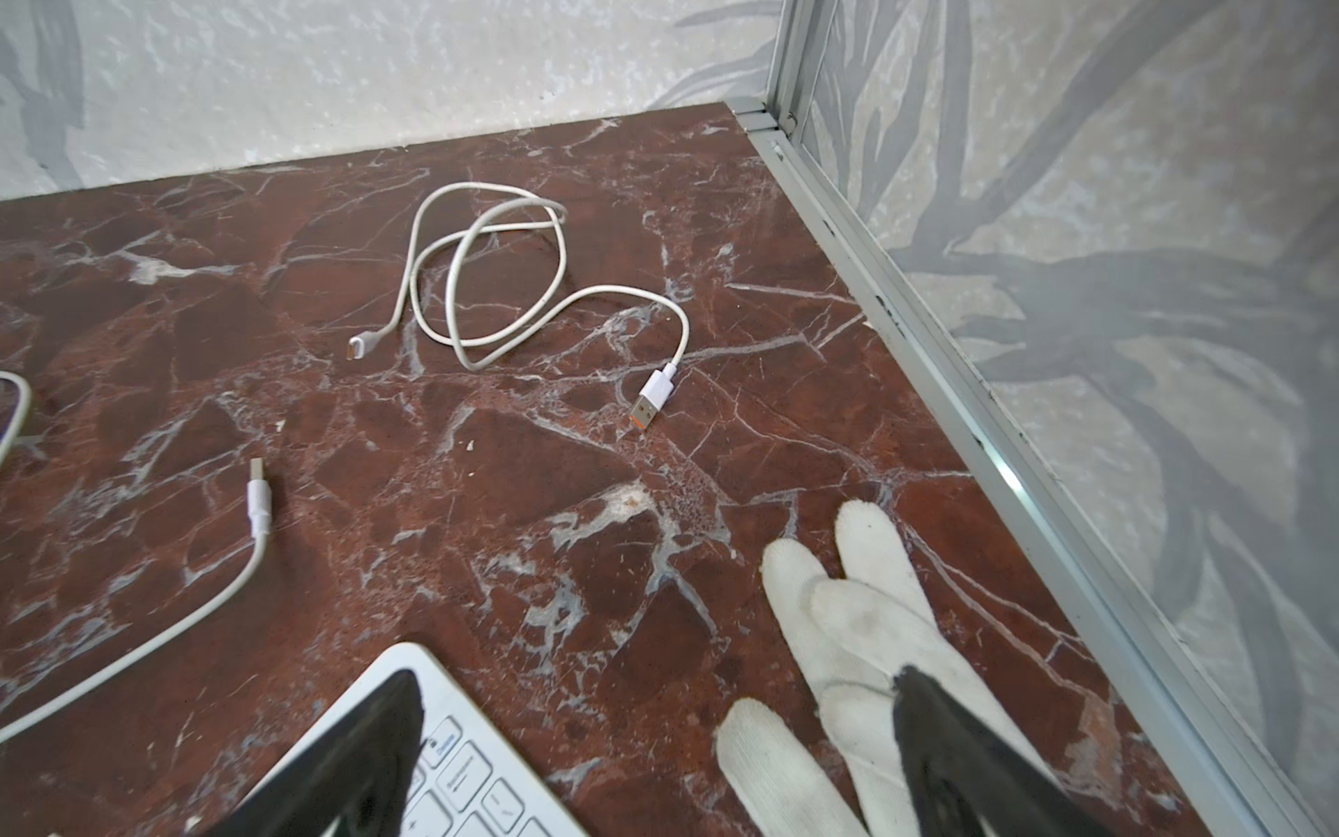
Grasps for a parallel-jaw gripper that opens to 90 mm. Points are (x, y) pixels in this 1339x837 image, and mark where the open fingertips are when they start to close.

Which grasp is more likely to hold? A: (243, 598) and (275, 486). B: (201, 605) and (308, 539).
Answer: B

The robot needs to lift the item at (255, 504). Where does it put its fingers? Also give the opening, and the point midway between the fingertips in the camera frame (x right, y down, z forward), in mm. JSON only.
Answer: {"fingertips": [[226, 647], [287, 451]], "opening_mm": 86, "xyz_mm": [-179, 50, 214]}

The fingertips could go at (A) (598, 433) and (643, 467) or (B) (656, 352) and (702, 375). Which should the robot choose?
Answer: B

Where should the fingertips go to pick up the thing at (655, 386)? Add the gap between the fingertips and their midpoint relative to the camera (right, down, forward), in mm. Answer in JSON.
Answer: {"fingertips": [[642, 369], [693, 397]], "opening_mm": 33, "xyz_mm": [7, -20, 263]}

